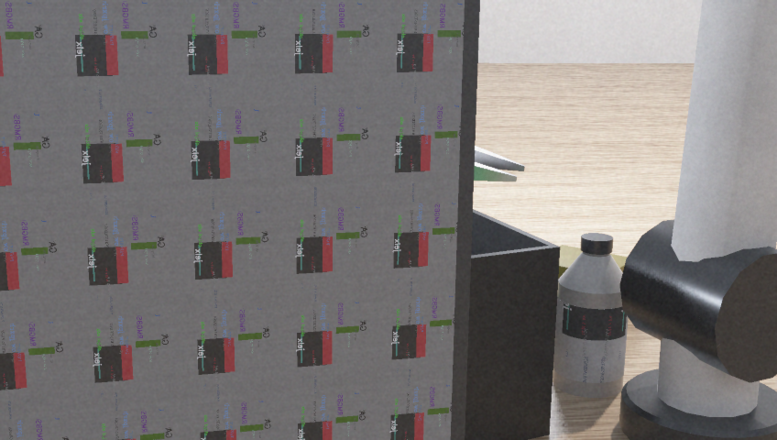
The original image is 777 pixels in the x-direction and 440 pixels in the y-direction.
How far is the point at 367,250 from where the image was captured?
1.928 feet

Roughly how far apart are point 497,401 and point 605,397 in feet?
0.526

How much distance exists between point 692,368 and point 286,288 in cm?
43.5

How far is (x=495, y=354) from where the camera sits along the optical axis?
0.876 meters

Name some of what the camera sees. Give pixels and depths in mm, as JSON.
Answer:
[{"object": "bottle", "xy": [590, 323], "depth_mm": 983}]

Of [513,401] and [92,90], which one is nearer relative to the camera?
[92,90]

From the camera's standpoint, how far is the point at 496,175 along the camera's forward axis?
1283 mm

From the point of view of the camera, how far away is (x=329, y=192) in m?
0.574

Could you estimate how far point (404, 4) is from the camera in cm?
55.9

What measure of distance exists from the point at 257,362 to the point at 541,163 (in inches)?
61.63

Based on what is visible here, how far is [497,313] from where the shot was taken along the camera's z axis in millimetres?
868

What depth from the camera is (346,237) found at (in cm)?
58.3

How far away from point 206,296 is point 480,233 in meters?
0.450

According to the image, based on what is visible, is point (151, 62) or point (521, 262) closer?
point (151, 62)

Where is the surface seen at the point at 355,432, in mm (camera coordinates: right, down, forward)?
(-19, 123, 613)

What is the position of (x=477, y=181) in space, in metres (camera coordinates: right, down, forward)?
(0.162, -0.069, 1.922)

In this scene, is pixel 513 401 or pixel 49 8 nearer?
pixel 49 8

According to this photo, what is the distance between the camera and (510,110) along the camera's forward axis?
278.4 centimetres
